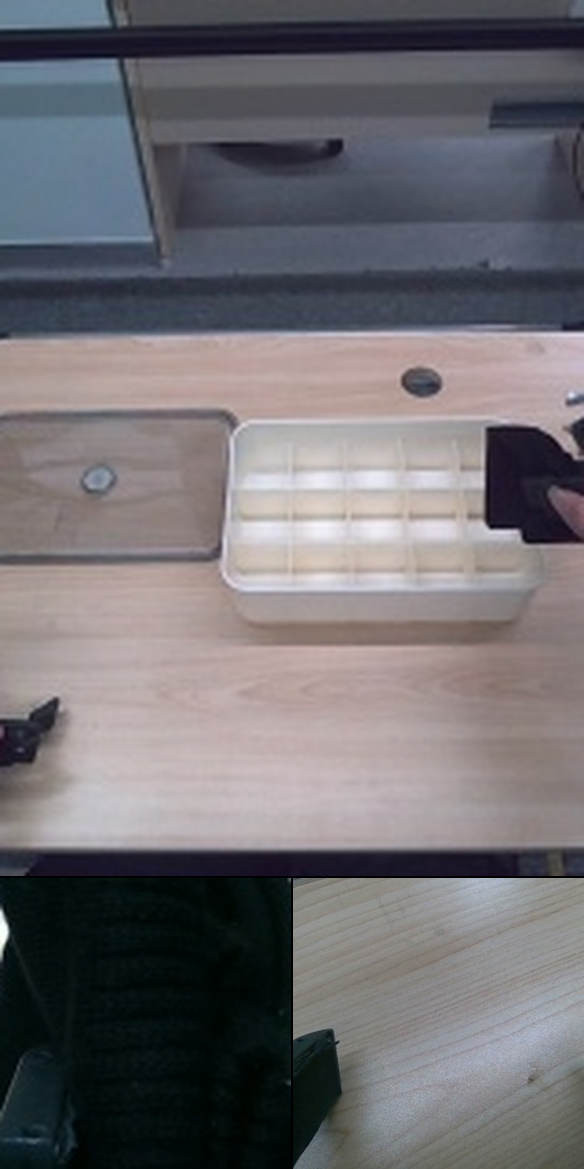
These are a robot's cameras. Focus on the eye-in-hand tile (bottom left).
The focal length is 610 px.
- Tell me the distance from the viewpoint to the black cloth at (152, 993).
Options: 141 millimeters | 21 millimeters | 40 millimeters | 75 millimeters
- 75 millimeters
- Tell me the distance from the viewpoint to point (250, 1161).
Options: 47 millimeters | 79 millimeters
- 79 millimeters
- Tell me the distance from the viewpoint to point (85, 1156).
Options: 74 millimeters | 22 millimeters | 12 millimeters | 40 millimeters
- 74 millimeters
- Tell me the distance from the viewpoint to point (21, 1111).
Options: 77 millimeters | 37 millimeters | 9 millimeters | 18 millimeters
- 77 millimeters
- Tell me the distance from the viewpoint to point (233, 1053).
Options: 155 millimeters | 300 millimeters | 80 millimeters
- 80 millimeters
- Tell me the distance from the viewpoint to point (124, 1097).
Options: 151 millimeters | 74 millimeters
- 74 millimeters
- Point (233, 1114) — depth?
Options: 79 millimeters | 51 millimeters
- 79 millimeters
